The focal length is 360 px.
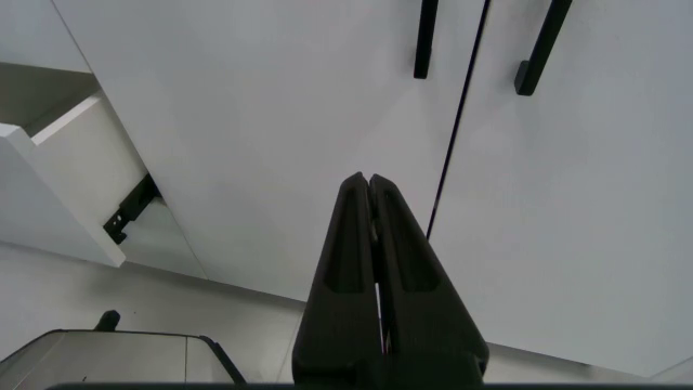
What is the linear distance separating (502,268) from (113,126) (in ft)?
1.735

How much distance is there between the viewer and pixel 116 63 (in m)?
0.369

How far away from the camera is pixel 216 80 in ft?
1.147

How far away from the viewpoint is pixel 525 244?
400 mm

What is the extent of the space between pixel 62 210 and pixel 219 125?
22.0 centimetres

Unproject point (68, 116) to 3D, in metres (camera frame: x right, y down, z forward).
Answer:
(-0.317, -0.091, 0.407)

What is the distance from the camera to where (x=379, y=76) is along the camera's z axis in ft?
0.987

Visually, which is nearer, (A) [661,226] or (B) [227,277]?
(A) [661,226]

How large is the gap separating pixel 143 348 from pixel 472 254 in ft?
1.533

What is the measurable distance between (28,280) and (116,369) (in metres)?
0.558

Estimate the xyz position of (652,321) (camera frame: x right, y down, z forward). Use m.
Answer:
(0.397, 0.161, 0.444)

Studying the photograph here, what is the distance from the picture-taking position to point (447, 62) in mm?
277

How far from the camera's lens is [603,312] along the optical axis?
0.454m

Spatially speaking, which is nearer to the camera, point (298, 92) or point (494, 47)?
point (494, 47)

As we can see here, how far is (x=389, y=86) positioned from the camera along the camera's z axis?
0.305 metres

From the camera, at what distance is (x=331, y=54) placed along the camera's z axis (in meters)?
0.298

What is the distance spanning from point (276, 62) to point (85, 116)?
26.6cm

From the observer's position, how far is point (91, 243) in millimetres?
463

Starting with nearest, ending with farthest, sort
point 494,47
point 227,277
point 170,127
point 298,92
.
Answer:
point 494,47 < point 298,92 < point 170,127 < point 227,277

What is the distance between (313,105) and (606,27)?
9.20 inches

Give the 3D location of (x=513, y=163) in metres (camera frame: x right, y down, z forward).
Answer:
(0.160, -0.030, 0.327)

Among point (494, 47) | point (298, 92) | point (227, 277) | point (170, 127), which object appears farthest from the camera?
point (227, 277)
